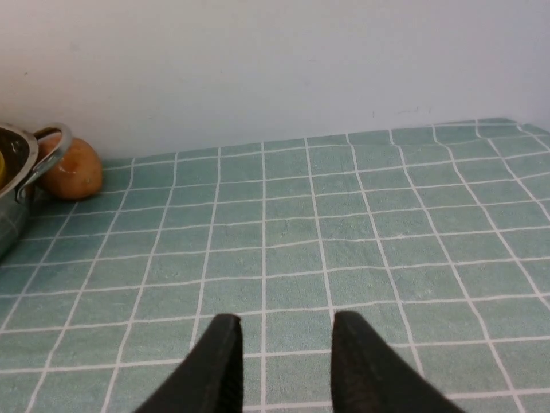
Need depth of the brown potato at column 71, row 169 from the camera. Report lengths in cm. I'd estimate 49.4 centimetres.
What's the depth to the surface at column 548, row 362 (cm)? 27.6 centimetres from the camera.
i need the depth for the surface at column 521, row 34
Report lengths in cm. Approximately 50.6 centimetres.
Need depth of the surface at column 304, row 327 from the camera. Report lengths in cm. It's about 32.4 centimetres away.
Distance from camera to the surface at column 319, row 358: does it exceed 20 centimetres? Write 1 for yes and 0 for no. 1
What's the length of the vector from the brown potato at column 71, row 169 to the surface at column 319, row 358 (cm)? It comes to 31.7 centimetres.
